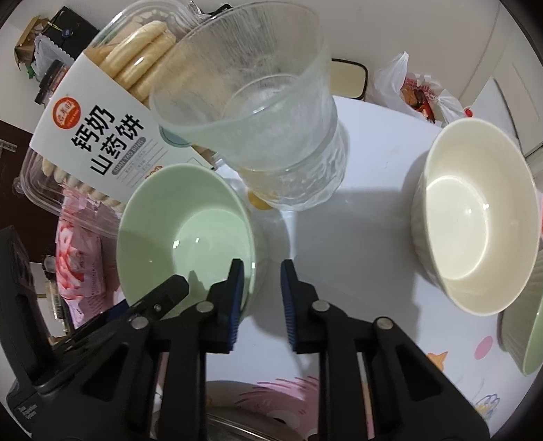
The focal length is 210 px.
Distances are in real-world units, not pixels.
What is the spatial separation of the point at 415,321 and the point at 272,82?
18.8 centimetres

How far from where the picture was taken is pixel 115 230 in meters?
0.218

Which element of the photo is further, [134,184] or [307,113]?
[134,184]

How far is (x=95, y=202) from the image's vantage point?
0.216 metres

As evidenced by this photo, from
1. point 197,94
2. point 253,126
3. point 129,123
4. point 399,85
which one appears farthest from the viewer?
point 399,85

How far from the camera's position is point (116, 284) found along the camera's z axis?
209 mm

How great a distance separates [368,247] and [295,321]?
89 mm

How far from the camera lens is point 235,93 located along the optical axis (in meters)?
0.104

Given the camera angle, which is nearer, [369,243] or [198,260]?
[369,243]

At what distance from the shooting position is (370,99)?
0.614 meters

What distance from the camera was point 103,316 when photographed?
129mm

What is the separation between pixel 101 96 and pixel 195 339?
0.146m

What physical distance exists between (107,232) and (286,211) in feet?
0.708

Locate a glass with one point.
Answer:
[256, 112]

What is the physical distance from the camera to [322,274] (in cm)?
14.7

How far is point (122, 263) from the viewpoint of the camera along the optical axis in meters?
0.131

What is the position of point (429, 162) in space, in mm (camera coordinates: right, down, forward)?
(79, -28, 82)

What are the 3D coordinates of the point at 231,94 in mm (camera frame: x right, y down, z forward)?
(-22, -71, 103)
